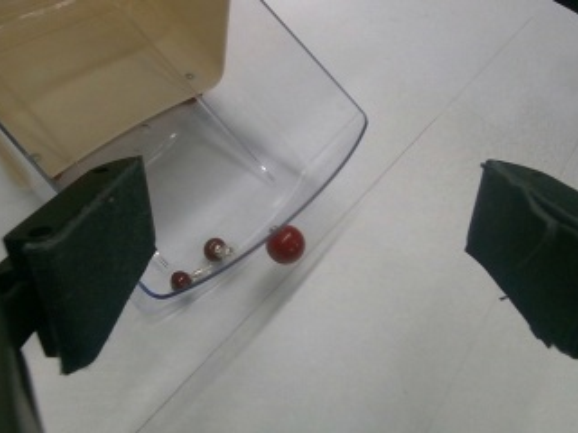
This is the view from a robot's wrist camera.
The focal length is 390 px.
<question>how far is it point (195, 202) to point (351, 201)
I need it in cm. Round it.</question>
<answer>9 cm</answer>
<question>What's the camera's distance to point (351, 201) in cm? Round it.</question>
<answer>23 cm</answer>
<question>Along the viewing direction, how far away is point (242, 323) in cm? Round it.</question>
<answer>18 cm</answer>
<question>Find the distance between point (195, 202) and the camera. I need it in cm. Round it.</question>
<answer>20 cm</answer>
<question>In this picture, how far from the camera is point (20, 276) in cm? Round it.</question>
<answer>6 cm</answer>
